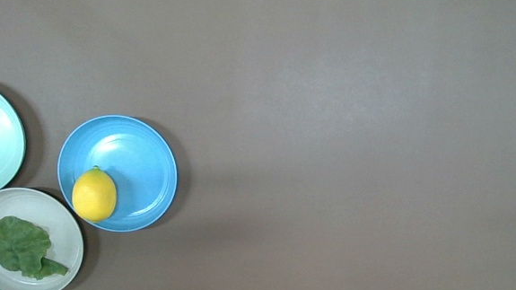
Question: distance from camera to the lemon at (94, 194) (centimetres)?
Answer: 55 centimetres or so.

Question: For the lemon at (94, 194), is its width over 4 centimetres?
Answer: yes

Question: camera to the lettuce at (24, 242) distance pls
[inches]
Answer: It's roughly 24 inches from the lens.

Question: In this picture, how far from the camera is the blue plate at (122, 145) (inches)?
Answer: 24 inches, roughly.

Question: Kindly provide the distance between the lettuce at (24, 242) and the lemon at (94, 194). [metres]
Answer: Somewhere around 0.18 metres.

